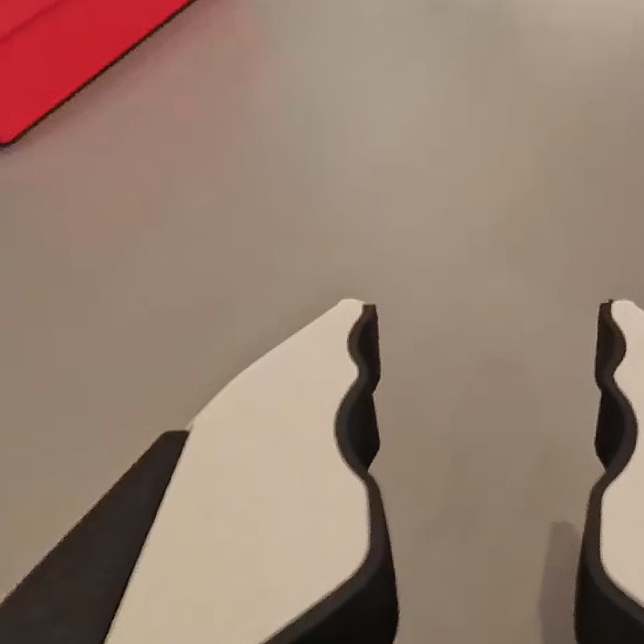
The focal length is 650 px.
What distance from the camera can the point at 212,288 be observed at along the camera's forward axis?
1.028ft

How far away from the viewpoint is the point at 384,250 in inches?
11.21

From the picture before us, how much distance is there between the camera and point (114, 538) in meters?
0.083

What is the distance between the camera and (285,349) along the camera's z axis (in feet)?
0.374

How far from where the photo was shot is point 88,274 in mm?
363

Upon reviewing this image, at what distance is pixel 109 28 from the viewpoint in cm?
55.4

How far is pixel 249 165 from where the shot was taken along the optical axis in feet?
1.248

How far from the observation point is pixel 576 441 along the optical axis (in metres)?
0.184

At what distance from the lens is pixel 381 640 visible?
7.6 cm
